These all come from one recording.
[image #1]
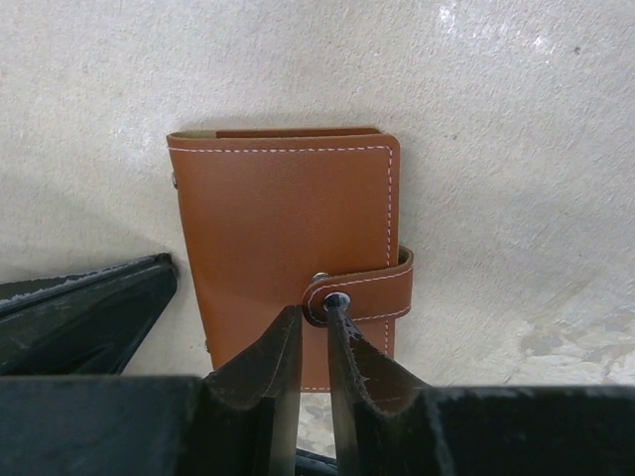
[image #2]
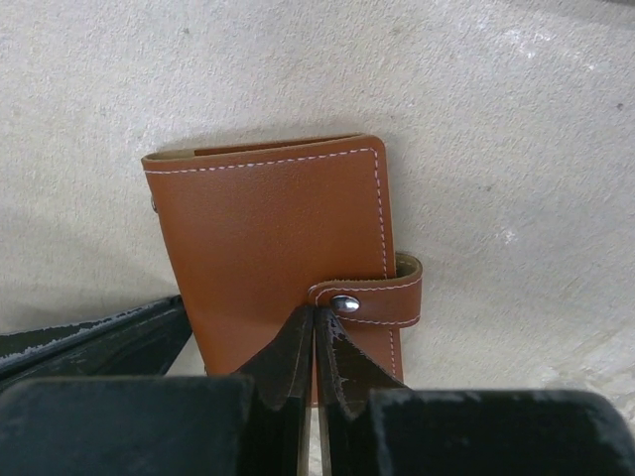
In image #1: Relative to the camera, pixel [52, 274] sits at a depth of 19.0 cm.
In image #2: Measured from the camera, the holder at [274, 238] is 14.0 cm away.
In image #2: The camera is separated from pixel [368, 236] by 13.8 cm.
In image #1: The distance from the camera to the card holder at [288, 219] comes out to 14.8 cm.
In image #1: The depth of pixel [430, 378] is 18.9 cm.
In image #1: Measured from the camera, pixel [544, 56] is 13.0 cm away.
